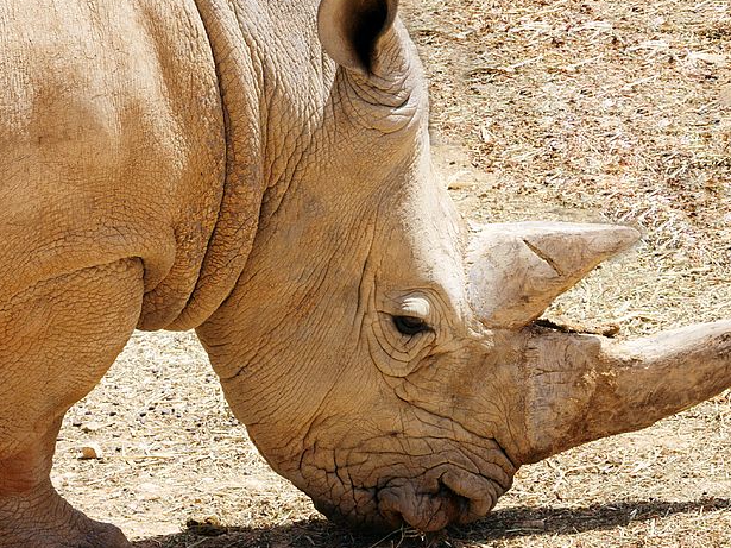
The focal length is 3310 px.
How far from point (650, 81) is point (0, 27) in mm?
13195

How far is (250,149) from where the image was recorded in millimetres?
10803

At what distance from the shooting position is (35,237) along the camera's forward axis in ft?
32.8

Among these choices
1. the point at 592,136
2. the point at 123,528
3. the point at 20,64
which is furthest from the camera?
the point at 592,136

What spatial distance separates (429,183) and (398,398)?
0.79 metres

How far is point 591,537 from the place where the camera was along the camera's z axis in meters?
12.0

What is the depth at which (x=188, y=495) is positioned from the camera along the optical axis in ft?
48.2

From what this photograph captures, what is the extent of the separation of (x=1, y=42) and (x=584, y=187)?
11.5 meters

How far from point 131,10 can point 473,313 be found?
2.34 metres

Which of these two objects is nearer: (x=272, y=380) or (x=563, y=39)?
(x=272, y=380)

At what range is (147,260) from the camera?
1076 cm

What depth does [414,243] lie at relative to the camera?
11587 mm

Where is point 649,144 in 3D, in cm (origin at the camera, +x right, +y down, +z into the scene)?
(181, -83, 2111)

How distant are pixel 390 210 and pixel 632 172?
9360 mm

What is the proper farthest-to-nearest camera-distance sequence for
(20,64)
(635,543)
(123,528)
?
(123,528) > (635,543) > (20,64)

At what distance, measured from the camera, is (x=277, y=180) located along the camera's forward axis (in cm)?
1114

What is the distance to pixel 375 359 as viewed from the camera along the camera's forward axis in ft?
38.7

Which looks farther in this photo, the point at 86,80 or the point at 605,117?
the point at 605,117

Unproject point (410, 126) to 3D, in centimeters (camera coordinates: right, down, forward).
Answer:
(15, -50, 1134)

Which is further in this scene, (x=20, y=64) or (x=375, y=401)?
(x=375, y=401)

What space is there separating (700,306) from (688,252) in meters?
1.35

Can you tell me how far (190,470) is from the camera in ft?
50.5

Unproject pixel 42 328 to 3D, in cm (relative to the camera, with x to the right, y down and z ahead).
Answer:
(-103, 17, 1057)
